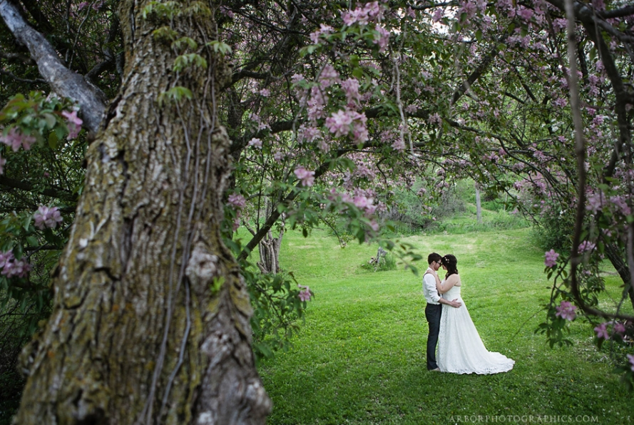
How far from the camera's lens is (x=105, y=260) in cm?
118

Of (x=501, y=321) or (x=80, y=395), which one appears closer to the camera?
(x=80, y=395)

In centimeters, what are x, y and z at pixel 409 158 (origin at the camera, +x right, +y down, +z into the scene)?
(106, -62, 462)

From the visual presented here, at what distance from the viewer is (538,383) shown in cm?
483

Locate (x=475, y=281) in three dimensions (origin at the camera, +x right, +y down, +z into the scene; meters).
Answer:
(4.24, 1.84, 10.77)

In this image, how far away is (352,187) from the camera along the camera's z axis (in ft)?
11.7

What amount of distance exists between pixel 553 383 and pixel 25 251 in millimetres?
5499

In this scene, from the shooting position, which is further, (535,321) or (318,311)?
(318,311)

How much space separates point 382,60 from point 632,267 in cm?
217

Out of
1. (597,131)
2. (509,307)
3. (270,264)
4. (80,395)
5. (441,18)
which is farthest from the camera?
(270,264)

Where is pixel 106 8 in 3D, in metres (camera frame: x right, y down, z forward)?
(-1.78, -1.72, 3.40)

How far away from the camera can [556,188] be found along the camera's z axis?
3.44 meters

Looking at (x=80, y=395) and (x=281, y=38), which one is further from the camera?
(x=281, y=38)

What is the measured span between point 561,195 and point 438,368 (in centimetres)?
299

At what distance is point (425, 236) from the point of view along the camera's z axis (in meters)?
16.5

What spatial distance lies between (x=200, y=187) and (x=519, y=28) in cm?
246

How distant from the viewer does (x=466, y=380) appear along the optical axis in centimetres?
502

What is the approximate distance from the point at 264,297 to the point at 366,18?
164 cm

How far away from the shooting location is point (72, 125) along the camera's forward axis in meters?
1.59

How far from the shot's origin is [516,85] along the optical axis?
468 centimetres

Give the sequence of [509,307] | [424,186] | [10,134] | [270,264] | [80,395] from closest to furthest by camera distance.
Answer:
[80,395] < [10,134] < [424,186] < [509,307] < [270,264]

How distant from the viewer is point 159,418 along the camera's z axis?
1102 mm

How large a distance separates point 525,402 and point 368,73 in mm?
3994
